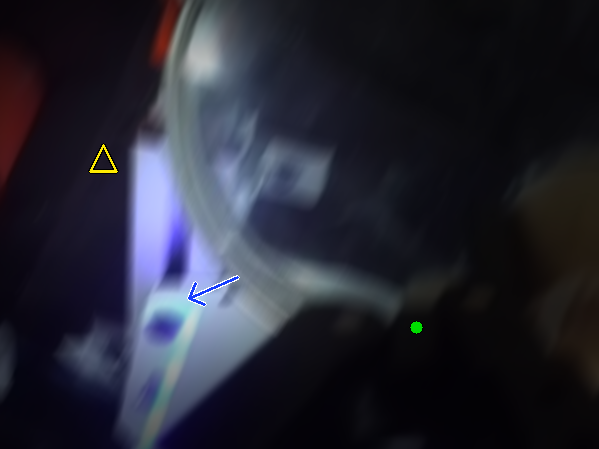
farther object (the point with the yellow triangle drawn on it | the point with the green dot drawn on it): the point with the yellow triangle drawn on it
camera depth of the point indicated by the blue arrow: 44.3 cm
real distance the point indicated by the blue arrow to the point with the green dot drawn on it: 32.5 cm
